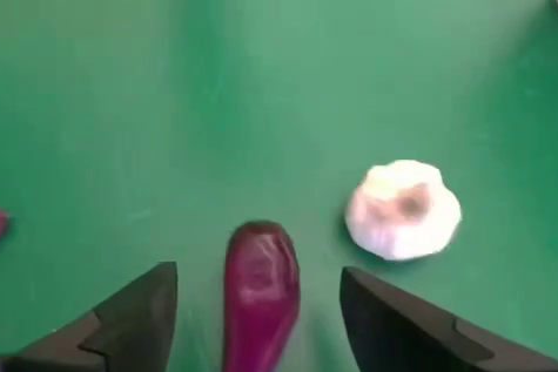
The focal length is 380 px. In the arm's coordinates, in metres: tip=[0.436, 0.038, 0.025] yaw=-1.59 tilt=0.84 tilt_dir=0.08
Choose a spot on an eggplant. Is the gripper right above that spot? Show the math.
Eggplant: pixel (259, 308)
Going straight down, the gripper lands at: (263, 283)
Error right in the image ≈ -0.002 m
Error up in the image ≈ -0.006 m
Image right, in the arm's axes = (cos(yaw), sin(yaw)) = (cos(-1.59), sin(-1.59)) = (-0.019, -1.000)
Image up, in the arm's axes = (-sin(yaw), cos(yaw)) = (1.000, -0.019)
Move = error right * image right + error up * image up = -0.002 * (-0.019, -1.000) + (-0.006) * (1.000, -0.019) = (-0.006, 0.002) m
Goal = tip + move = (0.436, 0.038) + (-0.006, 0.002) = (0.430, 0.040) m
Length of the move = sqrt((-0.006)^2 + 0.002^2) = 0.006 m
Lined up (within 0.02 m)? 0.006 < 0.02, so yes
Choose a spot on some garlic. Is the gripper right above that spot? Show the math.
Garlic: pixel (403, 210)
Going straight down, the gripper lands at: (263, 283)
Error right in the image ≈ 0.045 m
Error up in the image ≈ 0.022 m
Image right, in the arm's axes = (cos(yaw), sin(yaw)) = (cos(-1.59), sin(-1.59)) = (-0.019, -1.000)
Image up, in the arm's axes = (-sin(yaw), cos(yaw)) = (1.000, -0.019)
Move = error right * image right + error up * image up = 0.045 * (-0.019, -1.000) + 0.022 * (1.000, -0.019) = (0.021, -0.045) m
Goal = tip + move = (0.436, 0.038) + (0.021, -0.045) = (0.457, -0.007) m
Length of the move = sqrt(0.021^2 + (-0.045)^2) = 0.050 m
Lined up (within 0.02 m)? 0.050 >= 0.02, so no
